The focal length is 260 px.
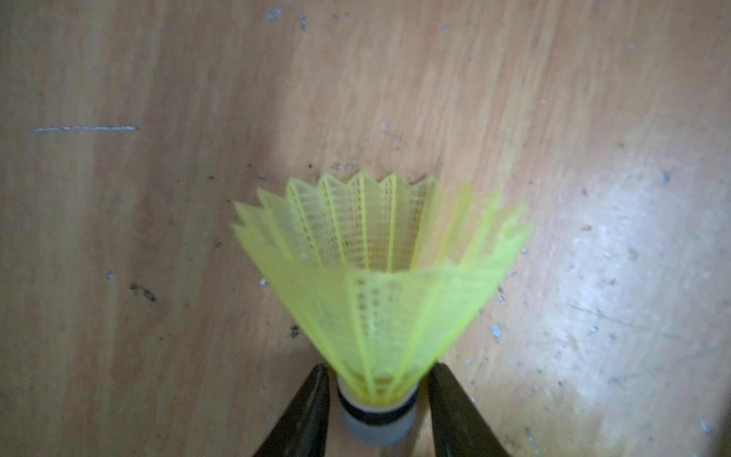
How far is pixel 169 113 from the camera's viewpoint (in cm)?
9.8

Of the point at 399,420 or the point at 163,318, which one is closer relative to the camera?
the point at 399,420

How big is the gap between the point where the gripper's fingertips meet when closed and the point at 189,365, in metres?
0.075

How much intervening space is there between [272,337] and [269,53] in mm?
98

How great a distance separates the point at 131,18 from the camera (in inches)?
3.79

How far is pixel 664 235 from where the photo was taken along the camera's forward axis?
0.083m

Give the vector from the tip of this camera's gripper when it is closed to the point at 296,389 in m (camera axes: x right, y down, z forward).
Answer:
(-0.029, 0.007, 0.003)

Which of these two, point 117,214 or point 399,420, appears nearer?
point 399,420

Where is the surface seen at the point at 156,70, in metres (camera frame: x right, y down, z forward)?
(-0.082, -0.057, 0.097)

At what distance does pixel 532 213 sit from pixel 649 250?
39mm

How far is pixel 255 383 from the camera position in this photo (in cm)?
10.1

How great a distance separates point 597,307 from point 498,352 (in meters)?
0.036

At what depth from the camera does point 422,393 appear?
0.296ft

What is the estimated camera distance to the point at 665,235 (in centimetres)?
8.3

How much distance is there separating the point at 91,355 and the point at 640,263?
215 mm

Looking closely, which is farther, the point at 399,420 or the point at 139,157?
the point at 139,157

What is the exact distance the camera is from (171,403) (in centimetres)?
10.6

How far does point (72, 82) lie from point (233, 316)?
10.8 centimetres

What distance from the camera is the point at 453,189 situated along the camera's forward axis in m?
0.086

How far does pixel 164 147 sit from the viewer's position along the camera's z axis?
9.9 cm

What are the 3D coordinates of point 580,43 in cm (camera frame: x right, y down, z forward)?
(6.6, -5.5, 8.1)

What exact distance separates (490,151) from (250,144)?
8.6 cm

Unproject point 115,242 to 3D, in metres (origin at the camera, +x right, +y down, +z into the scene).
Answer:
(-0.105, 0.004, 0.105)

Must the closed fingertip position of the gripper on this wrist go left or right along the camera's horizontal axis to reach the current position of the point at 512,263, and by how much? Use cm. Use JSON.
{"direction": "right", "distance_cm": 4.8}

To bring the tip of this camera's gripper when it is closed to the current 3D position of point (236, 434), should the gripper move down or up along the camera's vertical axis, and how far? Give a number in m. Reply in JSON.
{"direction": "down", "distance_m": 0.027}
